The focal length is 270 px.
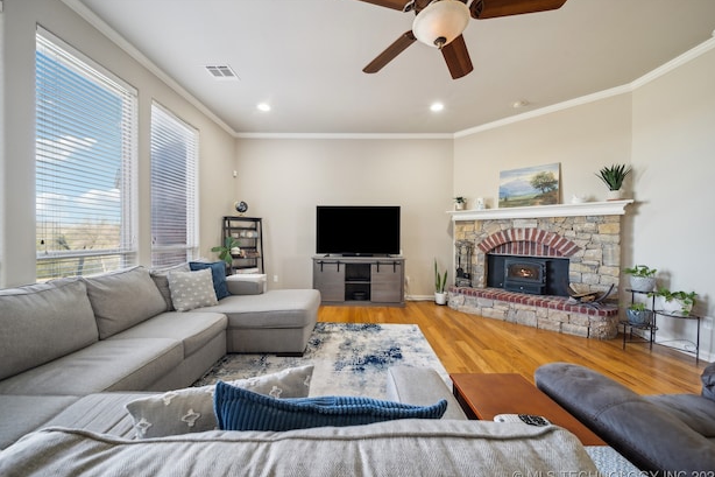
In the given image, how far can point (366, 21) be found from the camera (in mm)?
2195

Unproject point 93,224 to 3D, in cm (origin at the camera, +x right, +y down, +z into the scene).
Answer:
(-218, -11, 222)

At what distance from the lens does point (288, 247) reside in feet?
15.4

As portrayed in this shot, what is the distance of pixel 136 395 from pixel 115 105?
2.57 m

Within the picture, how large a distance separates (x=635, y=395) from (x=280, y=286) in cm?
438

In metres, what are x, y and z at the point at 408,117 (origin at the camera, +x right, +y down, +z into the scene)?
(0.72, -1.74, 3.97)

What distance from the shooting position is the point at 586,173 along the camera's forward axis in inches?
139

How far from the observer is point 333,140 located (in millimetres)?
4673

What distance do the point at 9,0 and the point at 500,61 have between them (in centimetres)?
369

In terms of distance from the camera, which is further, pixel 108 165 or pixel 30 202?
pixel 108 165

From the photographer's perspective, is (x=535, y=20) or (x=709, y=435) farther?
(x=535, y=20)

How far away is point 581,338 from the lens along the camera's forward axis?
10.2 feet

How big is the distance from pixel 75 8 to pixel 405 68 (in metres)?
2.71

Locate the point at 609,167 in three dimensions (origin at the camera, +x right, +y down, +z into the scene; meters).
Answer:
(3.07, -0.86, 3.39)

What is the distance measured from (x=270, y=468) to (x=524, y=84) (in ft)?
13.1

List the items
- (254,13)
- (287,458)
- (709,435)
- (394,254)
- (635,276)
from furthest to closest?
(394,254), (635,276), (254,13), (709,435), (287,458)

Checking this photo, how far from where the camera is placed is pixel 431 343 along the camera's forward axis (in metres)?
2.89

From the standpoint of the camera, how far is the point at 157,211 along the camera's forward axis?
2951 mm

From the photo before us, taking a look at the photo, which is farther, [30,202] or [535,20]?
[535,20]

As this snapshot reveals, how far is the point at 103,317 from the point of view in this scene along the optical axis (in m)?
1.76

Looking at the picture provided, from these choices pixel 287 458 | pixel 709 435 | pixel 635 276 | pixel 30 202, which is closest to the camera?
pixel 287 458

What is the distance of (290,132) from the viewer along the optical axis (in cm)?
456

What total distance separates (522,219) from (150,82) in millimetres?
4791
